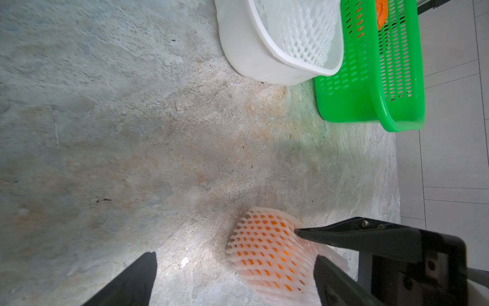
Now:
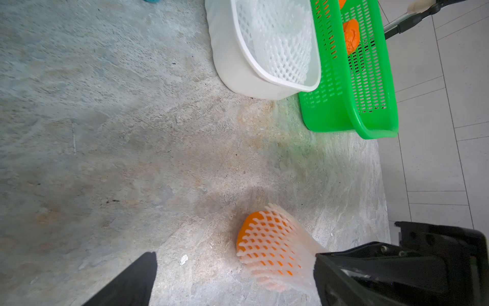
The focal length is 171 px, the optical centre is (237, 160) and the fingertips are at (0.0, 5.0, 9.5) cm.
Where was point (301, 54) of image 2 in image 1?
[325, 29]
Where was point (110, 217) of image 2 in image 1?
[101, 217]
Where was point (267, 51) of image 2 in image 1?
[284, 24]
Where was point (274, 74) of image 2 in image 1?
[290, 54]
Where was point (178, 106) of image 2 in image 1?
[179, 91]
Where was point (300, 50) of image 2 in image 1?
[324, 23]
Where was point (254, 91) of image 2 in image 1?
[266, 75]
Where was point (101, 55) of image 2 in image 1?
[86, 28]
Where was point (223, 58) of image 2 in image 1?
[231, 34]
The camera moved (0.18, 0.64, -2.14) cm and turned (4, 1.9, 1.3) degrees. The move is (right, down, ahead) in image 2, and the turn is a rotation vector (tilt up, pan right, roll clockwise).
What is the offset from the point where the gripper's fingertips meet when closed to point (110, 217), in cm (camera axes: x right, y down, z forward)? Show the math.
Same point in image 1: (101, 217)
Lens distortion: small
With the camera's turn undone = (101, 217) rotated by (-4, -1.9, -1.3) degrees = (89, 236)
Shift in x = 89 - 110 = -21 px
Pixels from centre = 89 - 237 = -148 px
Depth = (focal length * move right - pixels from centre * move ahead) / shift = (171 * 0.18 - (-148) * (-2.14)) / (-21) = (30.78 - 316.72) / (-21) = -285.94 / (-21) = 13.6 cm
Right of the camera ≈ -10.1 cm
Down from the camera ≈ 4.2 cm
From the fingertips = (right, down, depth) - fingertips = (-10.1, 4.2, 13.6) - (0.0, 5.0, 9.5) = (-10.1, -0.8, 4.1) cm
Between the fingers? no
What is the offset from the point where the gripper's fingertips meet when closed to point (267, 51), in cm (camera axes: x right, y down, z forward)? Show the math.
Same point in image 1: (284, 24)
Lens distortion: small
With the camera's turn undone = (284, 24) rotated by (-4, -1.9, -1.3) degrees = (273, 43)
Shift in y = 43 - 51 = -8 px, too small to triangulate
Estimated depth ≈ 20.0 cm
Right of the camera ≈ 3.5 cm
Down from the camera ≈ -12.0 cm
From the fingertips = (right, down, depth) - fingertips = (3.5, -12.0, 20.0) - (0.0, 5.0, 9.5) = (3.5, -17.0, 10.5) cm
Between the fingers? no
